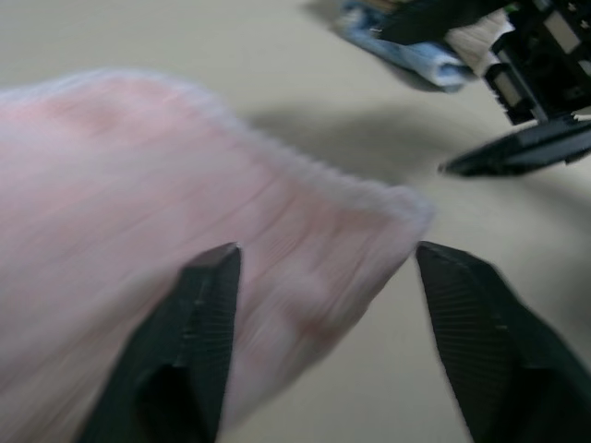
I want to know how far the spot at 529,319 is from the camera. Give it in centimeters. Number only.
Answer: 6.6
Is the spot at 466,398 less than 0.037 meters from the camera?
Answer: no
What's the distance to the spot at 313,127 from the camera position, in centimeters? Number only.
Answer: 24.5
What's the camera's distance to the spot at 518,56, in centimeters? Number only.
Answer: 20.1
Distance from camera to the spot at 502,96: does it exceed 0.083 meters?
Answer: yes
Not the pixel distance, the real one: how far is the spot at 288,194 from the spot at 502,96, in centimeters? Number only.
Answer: 15.1
